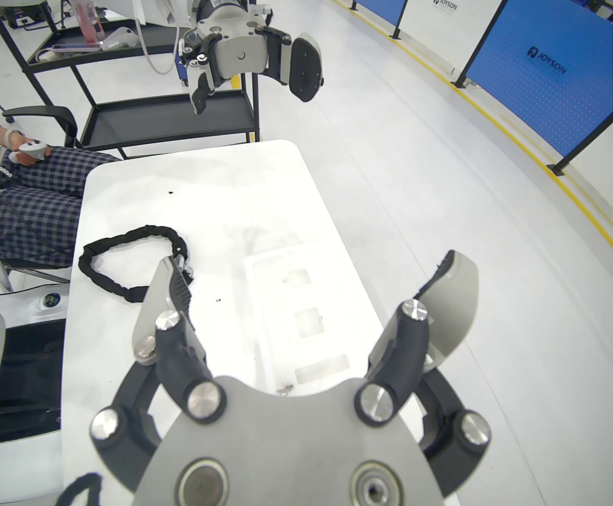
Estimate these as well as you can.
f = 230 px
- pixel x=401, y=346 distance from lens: 0.071m
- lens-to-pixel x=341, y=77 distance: 2.315m
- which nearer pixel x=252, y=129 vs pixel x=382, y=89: pixel x=252, y=129
